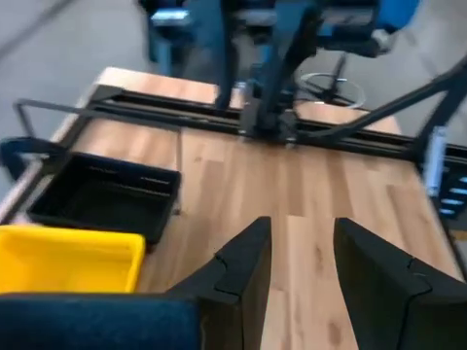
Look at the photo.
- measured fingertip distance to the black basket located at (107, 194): 446 millimetres
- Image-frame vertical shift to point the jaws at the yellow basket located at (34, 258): down
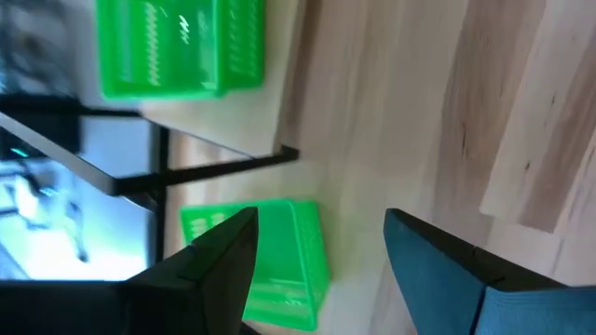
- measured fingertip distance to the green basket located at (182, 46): 271 millimetres
